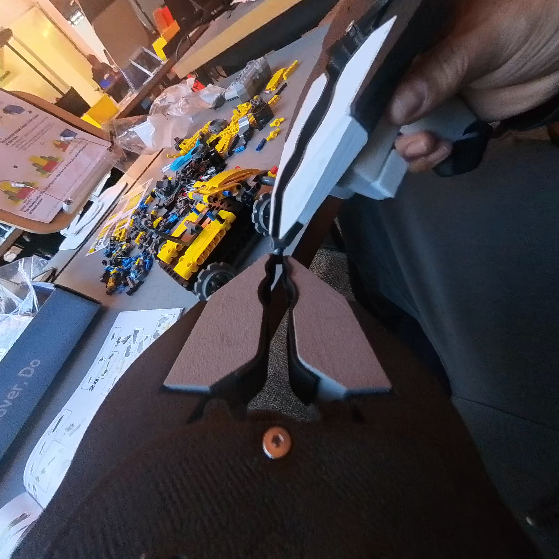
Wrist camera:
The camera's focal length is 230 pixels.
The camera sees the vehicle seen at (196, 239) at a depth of 22.1 centimeters.
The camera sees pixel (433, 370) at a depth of 21.1 centimeters.
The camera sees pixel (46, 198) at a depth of 47.7 centimeters.
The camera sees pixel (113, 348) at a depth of 27.1 centimeters.
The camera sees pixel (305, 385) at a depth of 7.2 centimeters.
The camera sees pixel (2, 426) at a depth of 25.4 centimeters.
